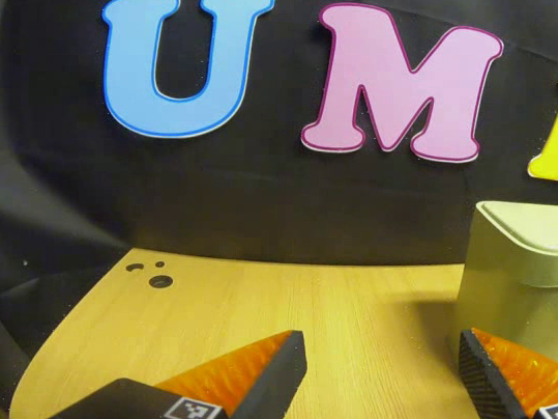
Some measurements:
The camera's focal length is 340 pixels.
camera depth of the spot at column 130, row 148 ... 598 millimetres
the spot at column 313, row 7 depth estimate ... 460 millimetres
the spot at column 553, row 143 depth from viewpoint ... 504 millimetres
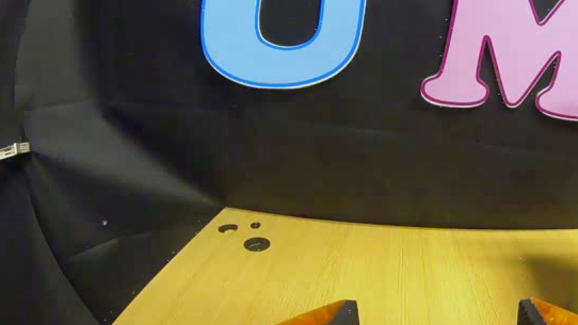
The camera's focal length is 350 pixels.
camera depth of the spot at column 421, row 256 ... 573 millimetres
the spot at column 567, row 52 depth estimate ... 384 millimetres
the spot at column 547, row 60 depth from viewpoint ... 404 millimetres
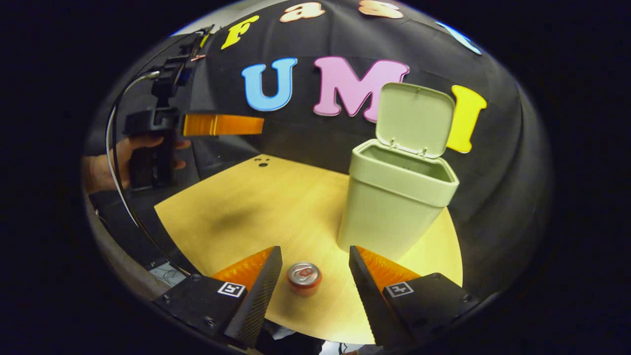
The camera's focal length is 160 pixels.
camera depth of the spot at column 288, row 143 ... 787 millimetres
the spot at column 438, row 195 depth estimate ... 189 millimetres
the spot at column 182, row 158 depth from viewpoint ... 703 millimetres
